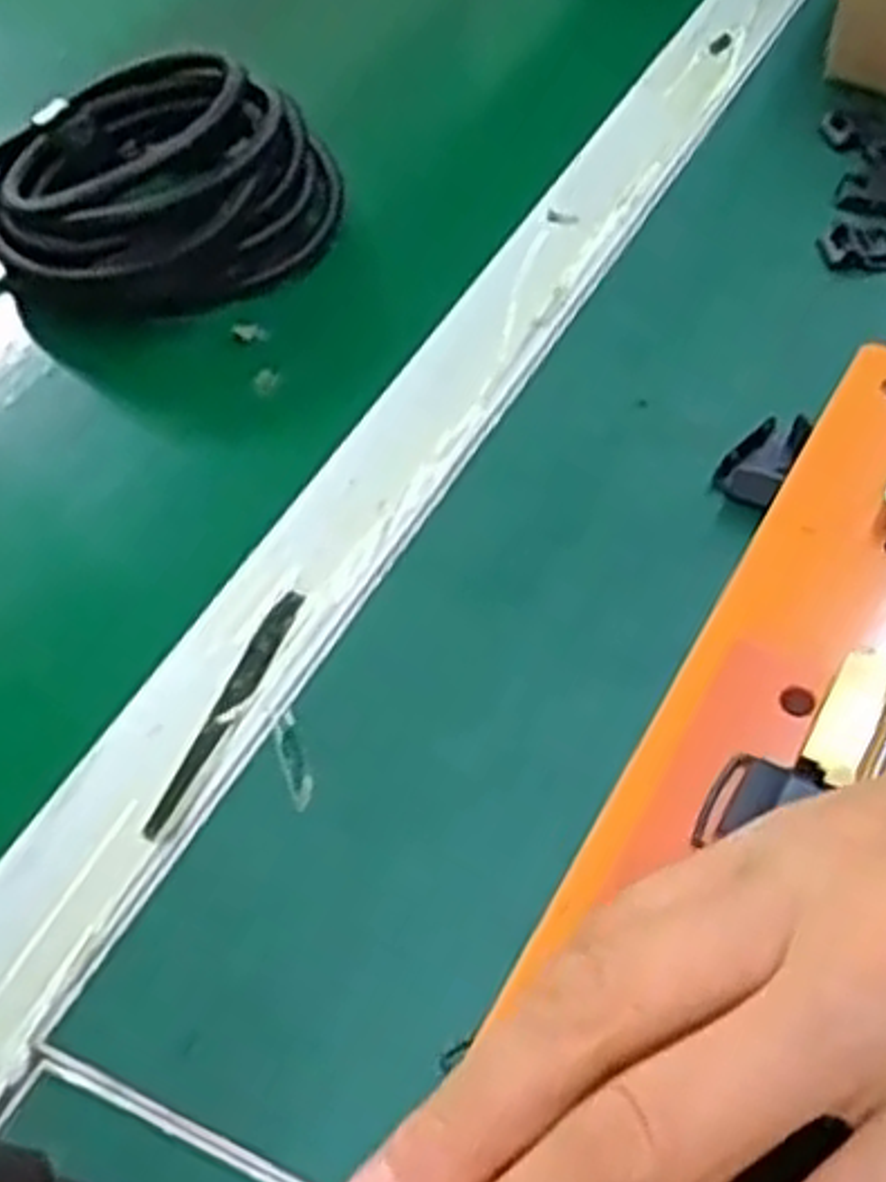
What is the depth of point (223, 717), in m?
0.401
